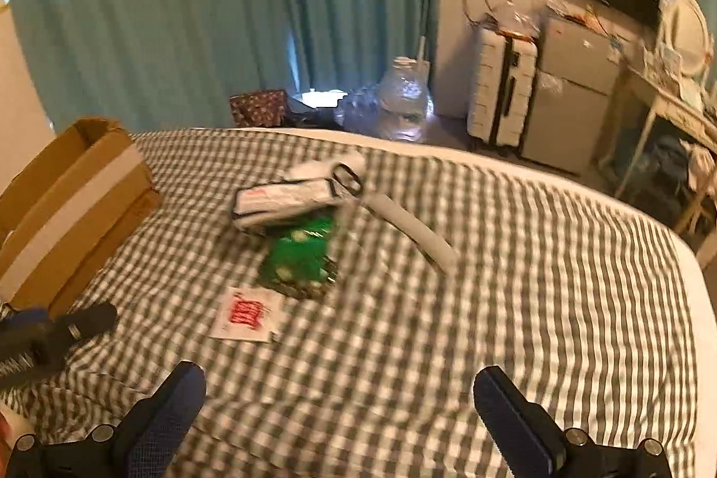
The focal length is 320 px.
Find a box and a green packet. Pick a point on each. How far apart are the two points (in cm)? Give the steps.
Box: at (80, 198), depth ≈ 29.2 cm
Green packet: at (296, 269), depth ≈ 29.5 cm
Gap across the image ≈ 29.0 cm
Depth gap = 29.5 - 29.2 = 0.3 cm
Straight-line distance = √(gap across the image² + depth gap²) = √(29.0² + 0.3²) = 29.0 cm
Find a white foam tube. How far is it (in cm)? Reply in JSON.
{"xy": [433, 245], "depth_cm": 31.6}
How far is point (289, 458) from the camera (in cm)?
21.3
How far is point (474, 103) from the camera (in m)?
1.315
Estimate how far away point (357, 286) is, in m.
0.305
